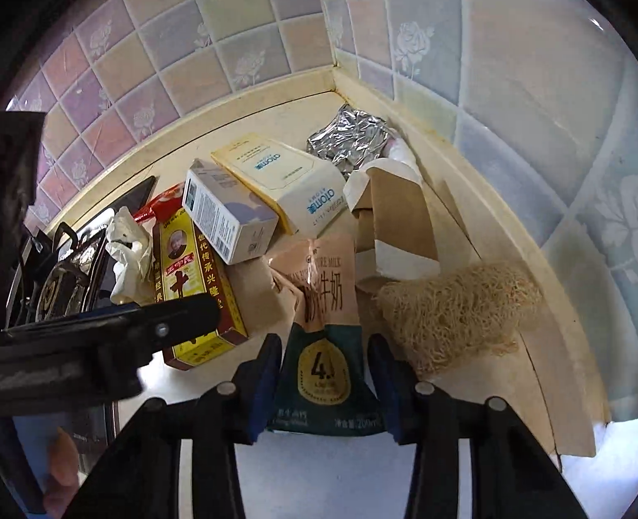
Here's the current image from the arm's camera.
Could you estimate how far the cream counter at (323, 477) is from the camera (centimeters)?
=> 10.3 cm
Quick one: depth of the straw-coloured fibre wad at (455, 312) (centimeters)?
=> 9.7 cm
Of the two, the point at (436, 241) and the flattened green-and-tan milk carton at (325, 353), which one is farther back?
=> the point at (436, 241)
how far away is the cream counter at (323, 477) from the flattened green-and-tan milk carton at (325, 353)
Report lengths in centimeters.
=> 8.0 cm
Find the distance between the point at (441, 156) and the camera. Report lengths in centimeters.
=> 16.5 cm
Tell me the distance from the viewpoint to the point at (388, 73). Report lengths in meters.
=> 0.198 m
